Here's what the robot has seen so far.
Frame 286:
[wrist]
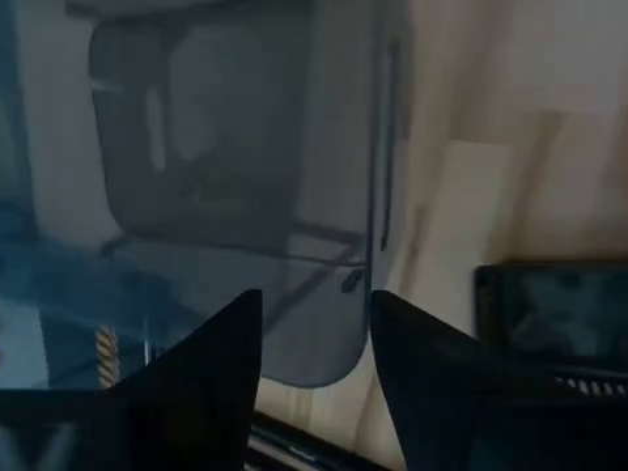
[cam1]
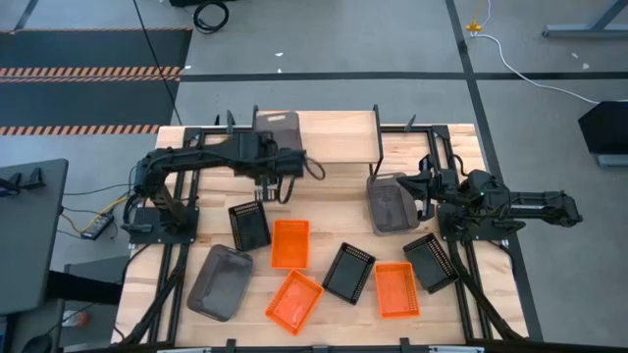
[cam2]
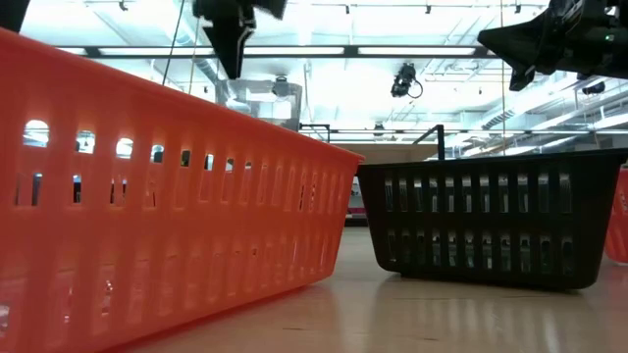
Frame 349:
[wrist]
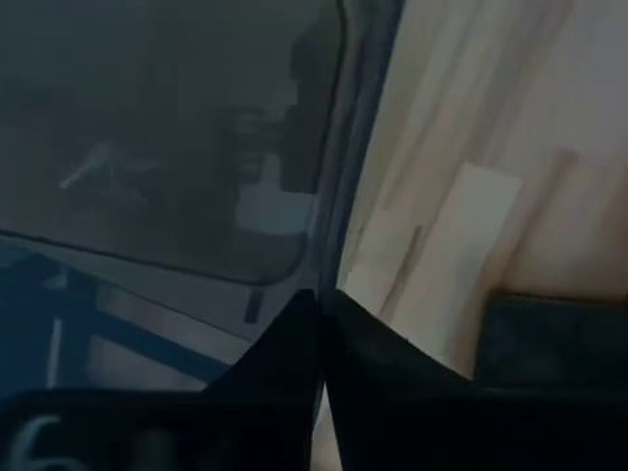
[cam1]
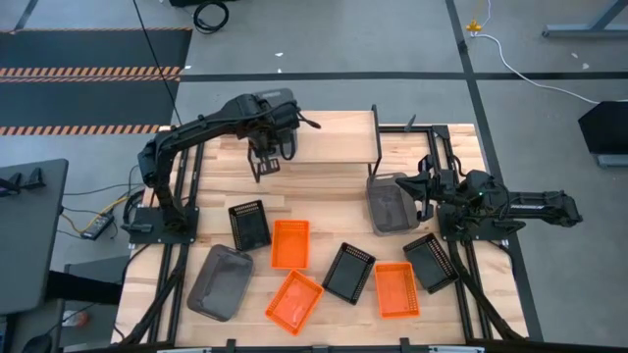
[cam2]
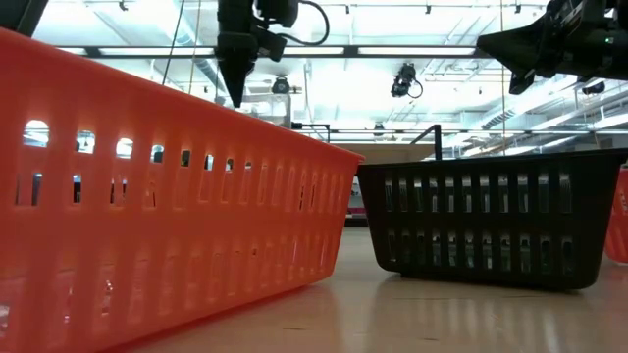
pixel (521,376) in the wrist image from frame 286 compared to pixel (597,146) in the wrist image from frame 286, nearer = pixel (521,376) in the wrist image from frame 286
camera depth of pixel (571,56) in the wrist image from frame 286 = 26.6 centimeters
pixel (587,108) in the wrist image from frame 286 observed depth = 27.0 centimeters
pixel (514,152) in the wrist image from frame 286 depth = 29.2 centimeters
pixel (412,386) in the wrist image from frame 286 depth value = 8.3 centimeters
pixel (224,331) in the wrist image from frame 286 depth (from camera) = 7.8 centimeters
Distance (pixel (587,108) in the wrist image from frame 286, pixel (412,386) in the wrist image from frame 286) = 26.2 centimeters
